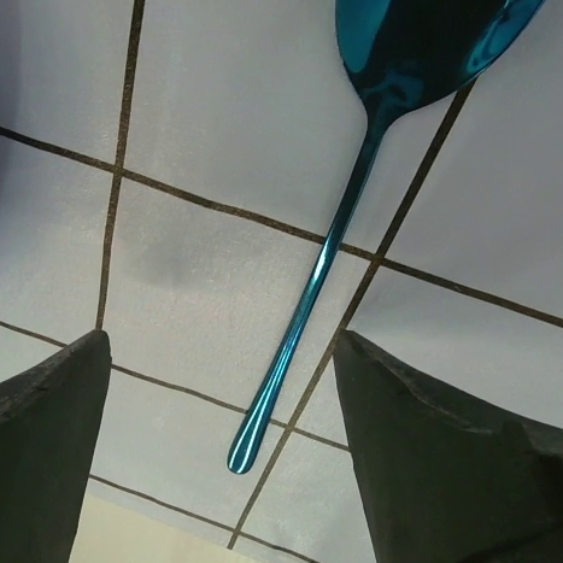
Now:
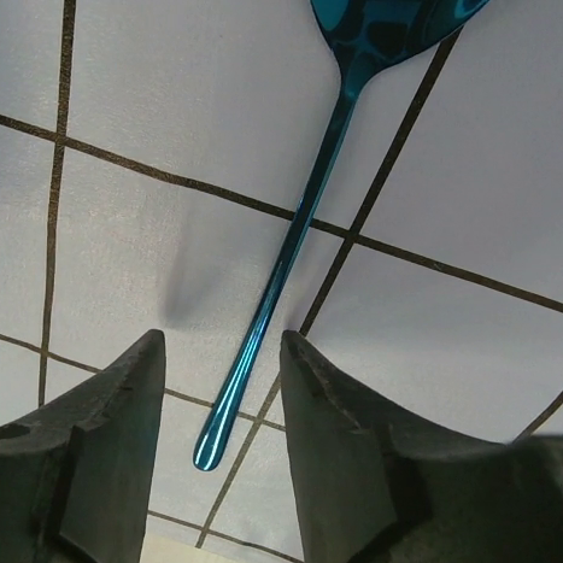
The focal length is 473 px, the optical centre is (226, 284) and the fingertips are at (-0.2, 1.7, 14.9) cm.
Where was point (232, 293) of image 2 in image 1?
[267, 308]
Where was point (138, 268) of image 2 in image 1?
[182, 284]
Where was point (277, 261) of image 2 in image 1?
[309, 280]
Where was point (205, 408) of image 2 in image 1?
[240, 414]
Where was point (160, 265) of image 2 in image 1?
[203, 282]
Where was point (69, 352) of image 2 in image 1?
[117, 359]
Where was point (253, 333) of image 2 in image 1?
[286, 346]
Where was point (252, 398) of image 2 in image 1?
[284, 406]
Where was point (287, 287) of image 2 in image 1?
[318, 304]
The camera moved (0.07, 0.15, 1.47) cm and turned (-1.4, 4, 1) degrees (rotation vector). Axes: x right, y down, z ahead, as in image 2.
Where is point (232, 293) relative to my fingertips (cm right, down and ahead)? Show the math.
Match in image 1: (267, 308)
Lens distortion: small
Without the rotation = (267, 308) rotated by (1.4, -4, -1) degrees = (234, 296)
Disparity in y = 296 - 293 = 3 px, too small to triangulate
Depth ≈ 14.4 cm
Right of the camera = (x - centre x) * depth / focal length = (232 - 226) * 14.4 / 473 = 0.2 cm
Down from the camera = (y - centre y) * depth / focal length = (293 - 284) * 14.4 / 473 = 0.3 cm
Offset = (right, down, depth) - fingertips = (0.2, 0.3, 14.4) - (-0.2, 1.7, 14.9) = (0.4, -1.4, -0.5) cm
Would closing now pinch that exact spot? maybe
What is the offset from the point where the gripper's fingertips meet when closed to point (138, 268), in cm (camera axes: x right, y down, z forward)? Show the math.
Match in image 1: (182, 284)
Lens distortion: small
Without the rotation = (182, 284) rotated by (1.4, -4, -1) degrees = (148, 273)
Disparity in x = 148 - 138 = 10 px
Pixels from centre = 148 - 226 = -78 px
Depth = (focal length * move right - pixels from centre * move ahead) / disparity = (473 * 0.07 - (-78) * 1.47) / 10 = (33.11 - (-114.66)) / 10 = 147.77 / 10 = 14.8 cm
Right of the camera = (x - centre x) * depth / focal length = (138 - 226) * 14.8 / 473 = -2.8 cm
Down from the camera = (y - centre y) * depth / focal length = (268 - 284) * 14.8 / 473 = -0.5 cm
Offset = (right, down, depth) - fingertips = (-2.8, -0.5, 14.8) - (-0.2, 1.7, 14.9) = (-2.6, -2.2, -0.1) cm
Would closing now pinch that exact spot? no
